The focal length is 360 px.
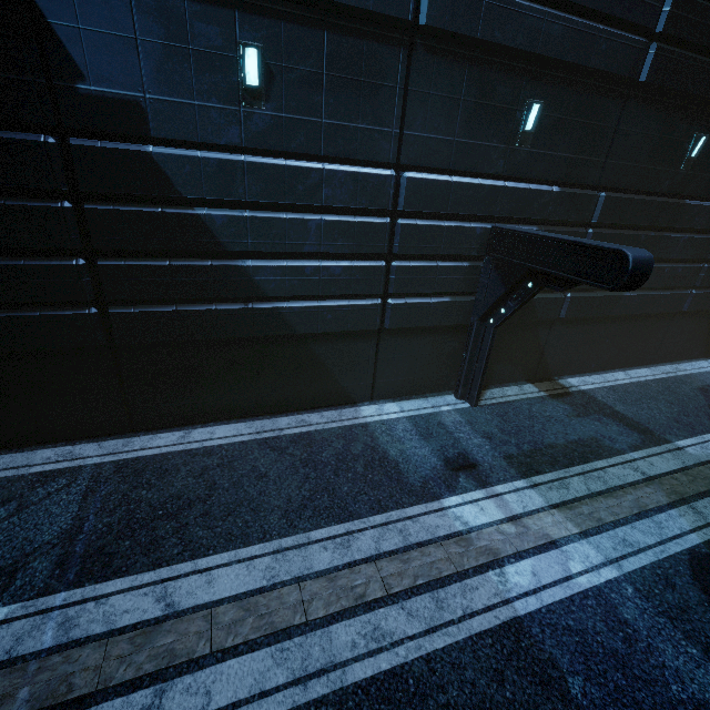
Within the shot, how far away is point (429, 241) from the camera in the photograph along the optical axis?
332 inches

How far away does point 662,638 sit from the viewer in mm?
5129

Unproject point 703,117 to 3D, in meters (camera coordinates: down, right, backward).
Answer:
(-6.58, 9.64, -9.81)

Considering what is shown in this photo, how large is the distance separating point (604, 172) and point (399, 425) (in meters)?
8.69

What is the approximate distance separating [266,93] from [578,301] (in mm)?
10118

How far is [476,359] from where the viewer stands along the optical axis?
10.0 meters

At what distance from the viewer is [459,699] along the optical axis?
14.2 feet

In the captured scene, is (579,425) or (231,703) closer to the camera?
(231,703)

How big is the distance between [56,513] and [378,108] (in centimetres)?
964

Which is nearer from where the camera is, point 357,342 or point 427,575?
point 427,575

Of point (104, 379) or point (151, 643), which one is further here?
point (104, 379)

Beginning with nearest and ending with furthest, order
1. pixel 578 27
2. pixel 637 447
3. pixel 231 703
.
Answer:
1. pixel 231 703
2. pixel 578 27
3. pixel 637 447

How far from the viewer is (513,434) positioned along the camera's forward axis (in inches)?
367

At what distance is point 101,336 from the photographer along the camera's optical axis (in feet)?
23.1

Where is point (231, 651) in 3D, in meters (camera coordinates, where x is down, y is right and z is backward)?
(3.87, -1.61, -4.63)

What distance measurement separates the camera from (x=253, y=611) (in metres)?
5.03

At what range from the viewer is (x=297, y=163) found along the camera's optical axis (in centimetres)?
686

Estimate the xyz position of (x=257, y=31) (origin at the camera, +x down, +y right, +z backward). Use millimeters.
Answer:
(-5451, -1636, -5984)

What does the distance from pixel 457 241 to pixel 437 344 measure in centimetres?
287

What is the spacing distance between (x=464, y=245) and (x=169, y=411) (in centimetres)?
815

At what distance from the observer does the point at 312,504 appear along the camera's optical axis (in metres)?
6.82

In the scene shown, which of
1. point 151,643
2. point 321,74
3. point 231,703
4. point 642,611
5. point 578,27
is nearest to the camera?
point 231,703

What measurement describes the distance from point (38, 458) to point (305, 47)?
955 cm
